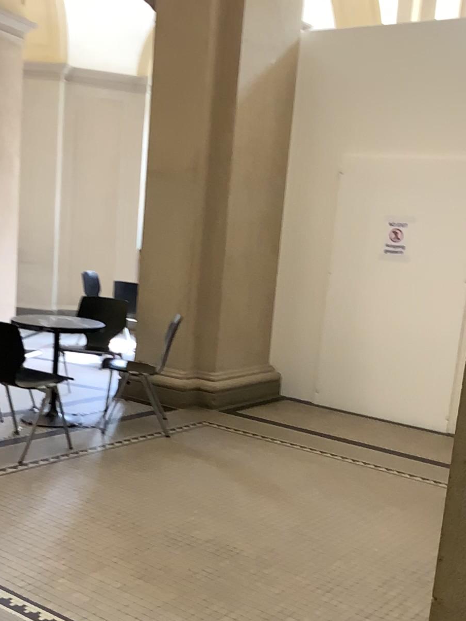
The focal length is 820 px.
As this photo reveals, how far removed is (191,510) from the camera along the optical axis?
419 cm

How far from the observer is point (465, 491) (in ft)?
3.17

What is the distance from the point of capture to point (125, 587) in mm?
3219

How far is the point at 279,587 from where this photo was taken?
3352 mm

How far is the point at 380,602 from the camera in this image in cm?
329
